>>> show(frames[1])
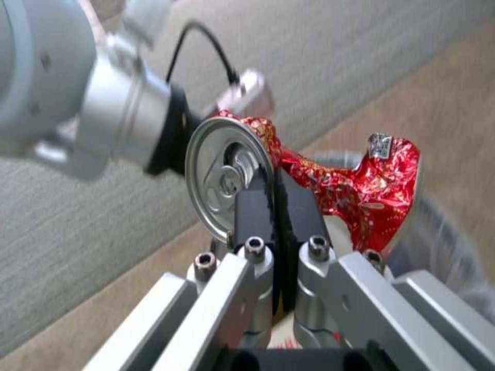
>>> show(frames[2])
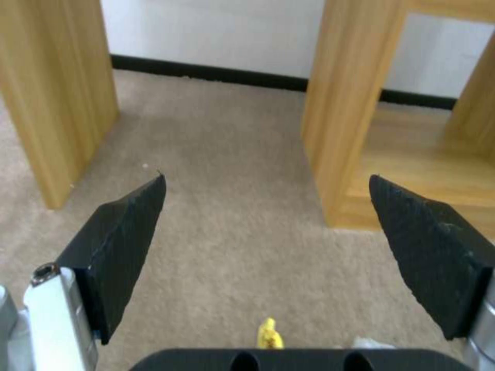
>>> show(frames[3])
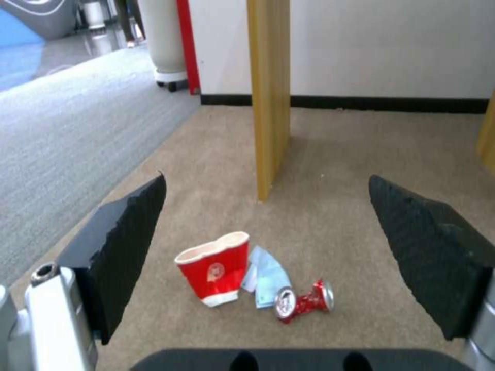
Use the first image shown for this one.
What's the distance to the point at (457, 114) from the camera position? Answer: 680 mm
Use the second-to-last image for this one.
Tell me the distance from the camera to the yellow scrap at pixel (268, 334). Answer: 419 mm
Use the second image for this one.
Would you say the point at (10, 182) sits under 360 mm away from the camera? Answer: no
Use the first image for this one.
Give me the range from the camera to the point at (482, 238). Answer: 489 mm
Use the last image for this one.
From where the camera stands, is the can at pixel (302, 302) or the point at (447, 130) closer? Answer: the can at pixel (302, 302)
